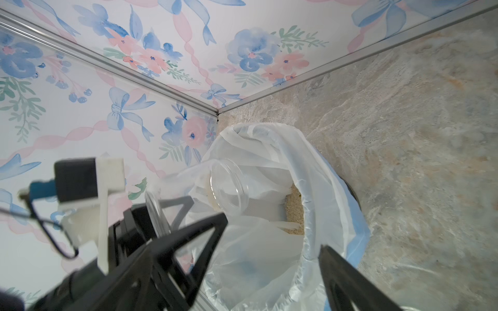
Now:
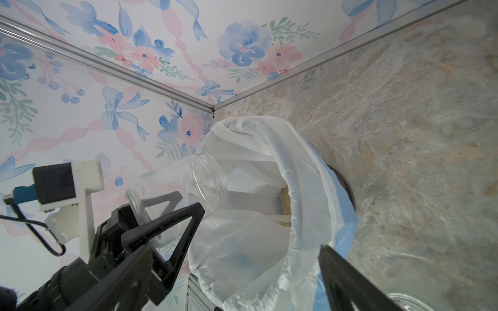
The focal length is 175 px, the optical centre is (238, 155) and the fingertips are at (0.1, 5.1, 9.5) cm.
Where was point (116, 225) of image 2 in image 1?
[133, 230]
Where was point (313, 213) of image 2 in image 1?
[326, 224]
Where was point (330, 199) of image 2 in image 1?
[342, 210]
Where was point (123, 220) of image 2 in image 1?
[137, 224]
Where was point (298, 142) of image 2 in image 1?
[309, 151]
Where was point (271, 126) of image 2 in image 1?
[283, 134]
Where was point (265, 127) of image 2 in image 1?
[277, 135]
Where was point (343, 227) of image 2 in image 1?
[355, 238]
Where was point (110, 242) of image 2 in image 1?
[126, 247]
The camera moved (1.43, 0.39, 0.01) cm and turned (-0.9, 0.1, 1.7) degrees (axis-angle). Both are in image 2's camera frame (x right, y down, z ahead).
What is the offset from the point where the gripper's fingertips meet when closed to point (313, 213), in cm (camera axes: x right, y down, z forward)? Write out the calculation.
In image 1: (326, 224)
Lens distortion: small
With the camera's turn undone = (326, 224) rotated by (0.9, -0.1, -1.7) degrees = (327, 218)
Parallax in x = 327 - 313 = 14 px
Pixels from centre = 327 - 238 = 89 px
Depth = (focal length * move right - pixels from centre * move ahead) / parallax = (175 * 1.43 - 89 * 0.01) / 14 = (250.25 - 0.89) / 14 = 249.36 / 14 = 17.8 cm
Right of the camera ~ 7.7 cm
Down from the camera ~ 5.6 cm
From the fingertips = (right, down, depth) - fingertips = (7.7, 5.6, 17.8) - (0.1, 5.1, 9.5) = (7.6, 0.5, 8.3) cm
Would closing now pinch that exact spot? no
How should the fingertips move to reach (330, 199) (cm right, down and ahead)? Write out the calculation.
In image 1: (342, 210)
Lens distortion: small
With the camera's turn undone = (342, 210) rotated by (0.9, -0.1, -1.7) degrees = (343, 204)
Parallax in x = 343 - 330 = 13 px
Pixels from centre = 343 - 238 = 105 px
Depth = (focal length * move right - pixels from centre * move ahead) / parallax = (175 * 1.43 - 105 * 0.01) / 13 = (250.25 - 1.05) / 13 = 249.2 / 13 = 19.2 cm
Right of the camera ~ 10.2 cm
Down from the camera ~ 4.5 cm
From the fingertips = (right, down, depth) - fingertips = (10.2, 4.5, 19.2) - (0.1, 5.1, 9.5) = (10.1, -0.6, 9.7) cm
Would closing now pinch that exact spot? no
